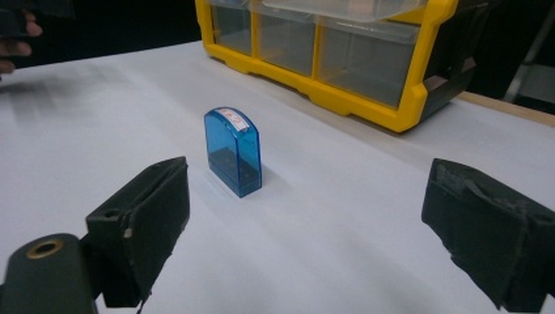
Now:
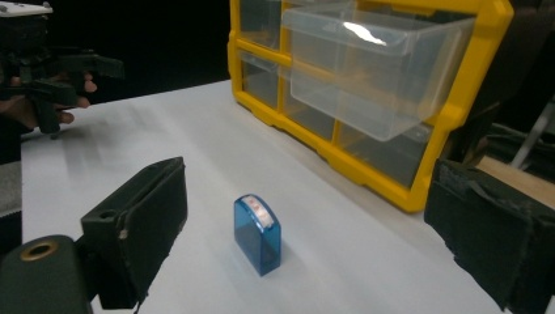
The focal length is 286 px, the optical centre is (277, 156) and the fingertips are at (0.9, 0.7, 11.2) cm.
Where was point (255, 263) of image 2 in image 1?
[233, 186]
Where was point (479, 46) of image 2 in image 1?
out of view
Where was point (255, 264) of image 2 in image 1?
[234, 187]
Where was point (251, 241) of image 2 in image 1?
[227, 164]
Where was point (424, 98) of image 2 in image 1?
out of view
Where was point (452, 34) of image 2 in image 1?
out of view
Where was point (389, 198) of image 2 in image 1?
[377, 122]
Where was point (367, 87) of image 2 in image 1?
out of view
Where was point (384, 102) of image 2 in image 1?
out of view
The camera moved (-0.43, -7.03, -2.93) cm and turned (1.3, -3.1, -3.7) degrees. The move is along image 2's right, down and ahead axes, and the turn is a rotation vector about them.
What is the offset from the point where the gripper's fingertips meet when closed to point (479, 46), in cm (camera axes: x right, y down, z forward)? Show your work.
Same point in image 1: out of view, so can't triangulate
Depth by eye ≈ 21.7 cm
Right of the camera ≈ 15.6 cm
Down from the camera ≈ -8.5 cm
From the fingertips = (right, down, depth) − fingertips = (15.6, -8.5, 21.7) − (0.9, 0.7, 11.2) = (14.7, -9.2, 10.5) cm
Between the fingers? no
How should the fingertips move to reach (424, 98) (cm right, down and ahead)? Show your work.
Same point in image 1: out of view, so can't triangulate
Depth by eye ≈ 22.5 cm
Right of the camera = (x − centre x) × depth / focal length = (424 − 277) × 22.5 / 286 = 11.6 cm
Down from the camera = (y − centre y) × depth / focal length = (98 − 156) × 22.5 / 286 = -4.6 cm
From the fingertips = (right, down, depth) − fingertips = (11.6, -4.6, 22.5) − (0.9, 0.7, 11.2) = (10.7, -5.3, 11.3) cm
Between the fingers? no
